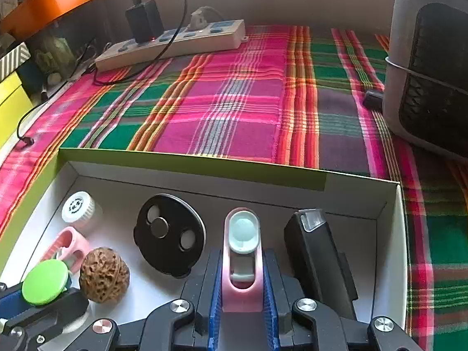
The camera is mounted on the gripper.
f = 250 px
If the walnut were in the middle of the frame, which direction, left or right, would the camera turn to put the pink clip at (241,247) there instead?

Right

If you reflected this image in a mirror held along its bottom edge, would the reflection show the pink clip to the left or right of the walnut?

Right

